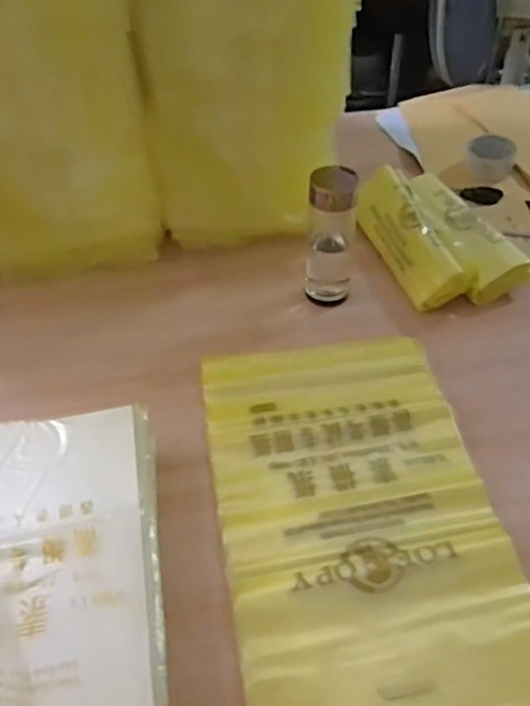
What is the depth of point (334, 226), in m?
0.810
